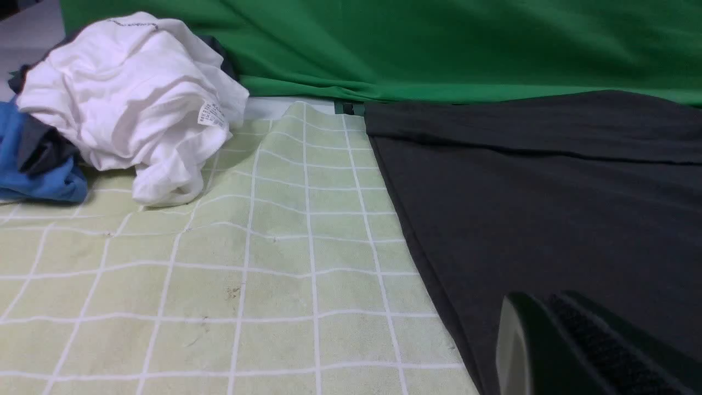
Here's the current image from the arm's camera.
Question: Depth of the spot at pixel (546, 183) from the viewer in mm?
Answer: 472

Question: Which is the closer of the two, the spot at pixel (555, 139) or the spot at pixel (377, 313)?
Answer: spot at pixel (377, 313)

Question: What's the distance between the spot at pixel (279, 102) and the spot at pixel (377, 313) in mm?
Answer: 359

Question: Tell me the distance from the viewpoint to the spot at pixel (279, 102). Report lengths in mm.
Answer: 602

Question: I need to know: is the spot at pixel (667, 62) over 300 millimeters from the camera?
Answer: yes

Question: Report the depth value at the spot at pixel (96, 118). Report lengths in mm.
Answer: 408

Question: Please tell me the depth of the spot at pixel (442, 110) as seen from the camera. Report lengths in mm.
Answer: 599

